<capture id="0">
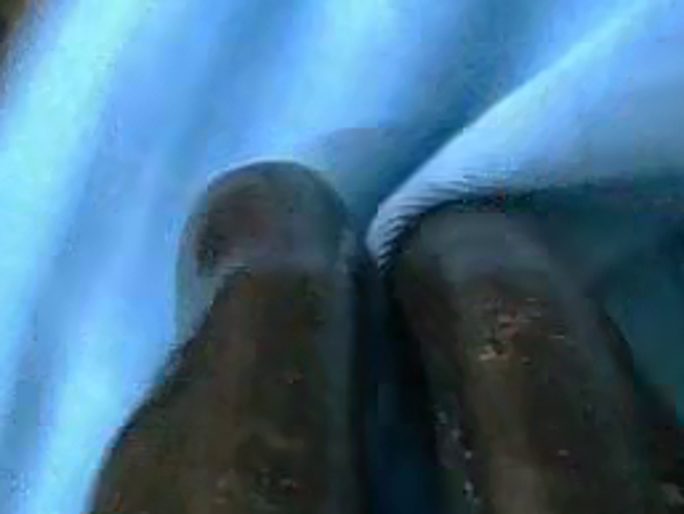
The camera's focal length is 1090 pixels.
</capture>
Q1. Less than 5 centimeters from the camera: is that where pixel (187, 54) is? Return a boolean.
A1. False

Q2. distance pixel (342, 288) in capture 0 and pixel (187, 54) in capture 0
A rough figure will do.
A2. Around 5 centimeters

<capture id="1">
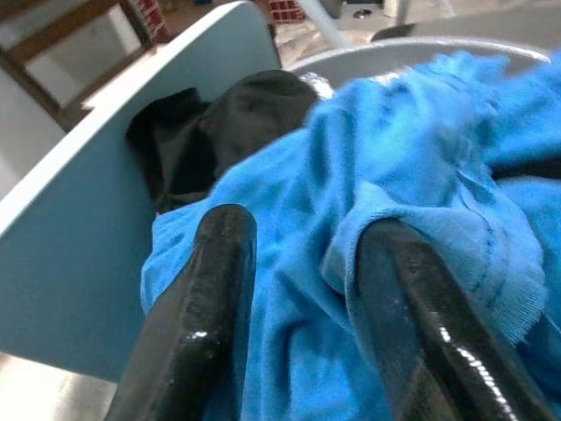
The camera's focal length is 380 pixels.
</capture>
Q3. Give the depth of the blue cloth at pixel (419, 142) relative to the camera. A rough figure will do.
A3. Around 13 centimeters

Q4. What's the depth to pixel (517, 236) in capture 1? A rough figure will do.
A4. Around 11 centimeters

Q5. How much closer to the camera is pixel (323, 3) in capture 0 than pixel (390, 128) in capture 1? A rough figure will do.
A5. 4 centimeters

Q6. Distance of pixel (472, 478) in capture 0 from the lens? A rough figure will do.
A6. Around 6 centimeters

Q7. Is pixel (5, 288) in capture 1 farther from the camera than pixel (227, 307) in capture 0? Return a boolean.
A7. True

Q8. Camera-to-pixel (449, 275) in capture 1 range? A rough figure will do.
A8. Around 7 centimeters

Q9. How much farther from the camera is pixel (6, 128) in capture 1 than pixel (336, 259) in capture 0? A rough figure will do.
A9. 81 centimeters

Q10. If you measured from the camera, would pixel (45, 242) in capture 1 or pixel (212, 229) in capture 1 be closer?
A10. Pixel (212, 229) in capture 1

